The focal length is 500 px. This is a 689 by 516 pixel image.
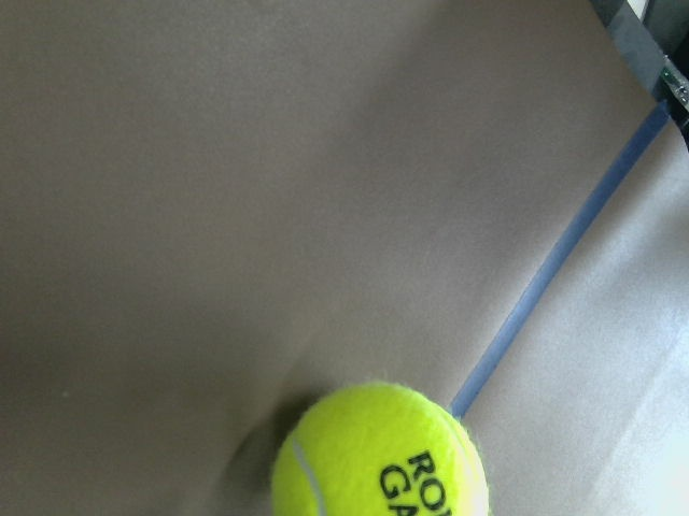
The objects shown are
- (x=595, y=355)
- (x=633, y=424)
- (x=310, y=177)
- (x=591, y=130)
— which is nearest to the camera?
(x=310, y=177)

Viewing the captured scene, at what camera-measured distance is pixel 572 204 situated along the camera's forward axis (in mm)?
233

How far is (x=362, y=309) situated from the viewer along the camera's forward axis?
18.9 cm

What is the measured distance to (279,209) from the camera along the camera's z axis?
0.554 feet

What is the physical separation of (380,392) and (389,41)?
0.402 feet

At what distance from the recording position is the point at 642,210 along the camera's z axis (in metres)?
0.254

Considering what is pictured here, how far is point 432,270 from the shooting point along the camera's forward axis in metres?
0.201

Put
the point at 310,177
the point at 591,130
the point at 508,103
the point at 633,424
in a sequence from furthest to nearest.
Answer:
the point at 633,424
the point at 591,130
the point at 508,103
the point at 310,177

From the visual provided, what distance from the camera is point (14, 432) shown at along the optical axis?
0.142m

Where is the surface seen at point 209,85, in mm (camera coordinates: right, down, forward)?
(-42, -53, 153)

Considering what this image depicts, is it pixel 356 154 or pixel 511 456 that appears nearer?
pixel 356 154

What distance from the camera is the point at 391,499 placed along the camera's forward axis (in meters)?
0.132

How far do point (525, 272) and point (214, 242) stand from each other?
5.53 inches

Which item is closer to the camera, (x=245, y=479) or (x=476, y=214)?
(x=245, y=479)

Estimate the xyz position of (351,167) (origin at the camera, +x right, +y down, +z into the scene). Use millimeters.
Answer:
(2, -32, 179)

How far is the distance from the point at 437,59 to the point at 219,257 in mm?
111

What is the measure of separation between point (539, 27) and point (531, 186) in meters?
0.067

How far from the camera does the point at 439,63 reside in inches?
7.47

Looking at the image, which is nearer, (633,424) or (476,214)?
(476,214)

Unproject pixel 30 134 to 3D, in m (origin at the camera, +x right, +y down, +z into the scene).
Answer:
(-0.085, -0.033, 0.134)

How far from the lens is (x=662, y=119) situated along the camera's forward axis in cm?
24.9

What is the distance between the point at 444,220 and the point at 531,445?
0.401 ft

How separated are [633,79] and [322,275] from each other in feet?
0.606
